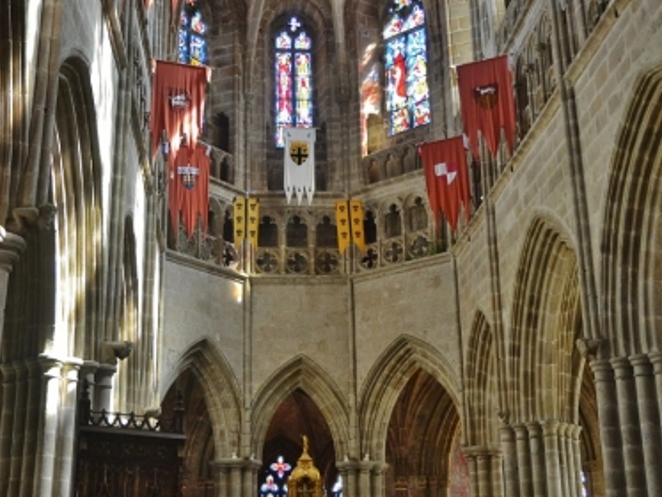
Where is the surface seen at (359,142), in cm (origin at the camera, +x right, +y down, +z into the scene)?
(70, -263, 2742)

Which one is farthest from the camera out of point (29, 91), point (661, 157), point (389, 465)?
point (389, 465)

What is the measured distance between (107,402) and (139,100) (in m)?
6.65

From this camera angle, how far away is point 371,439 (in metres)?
25.2

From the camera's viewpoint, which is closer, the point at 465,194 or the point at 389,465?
the point at 465,194

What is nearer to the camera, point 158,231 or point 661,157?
point 661,157

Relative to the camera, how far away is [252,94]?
27.8 meters

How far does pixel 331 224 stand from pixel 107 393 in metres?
12.4

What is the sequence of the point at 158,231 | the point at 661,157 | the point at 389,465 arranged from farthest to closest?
the point at 389,465, the point at 158,231, the point at 661,157

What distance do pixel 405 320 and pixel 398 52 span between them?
7.33 m

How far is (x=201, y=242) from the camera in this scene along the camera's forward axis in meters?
24.9

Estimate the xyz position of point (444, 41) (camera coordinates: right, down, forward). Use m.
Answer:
(2.70, -4.95, 26.45)

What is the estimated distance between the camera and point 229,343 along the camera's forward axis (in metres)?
25.1

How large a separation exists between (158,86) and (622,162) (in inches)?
311

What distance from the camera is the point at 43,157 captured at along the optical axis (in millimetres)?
10157

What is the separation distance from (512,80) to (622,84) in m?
5.35

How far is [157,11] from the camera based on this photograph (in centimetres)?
2305

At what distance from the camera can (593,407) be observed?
1084 inches

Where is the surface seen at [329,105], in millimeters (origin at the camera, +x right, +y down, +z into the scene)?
(-47, -3647, 28047)

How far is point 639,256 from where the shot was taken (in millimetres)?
15217

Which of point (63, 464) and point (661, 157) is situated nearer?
point (63, 464)

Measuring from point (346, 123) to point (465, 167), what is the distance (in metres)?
6.75

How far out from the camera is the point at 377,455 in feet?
82.5
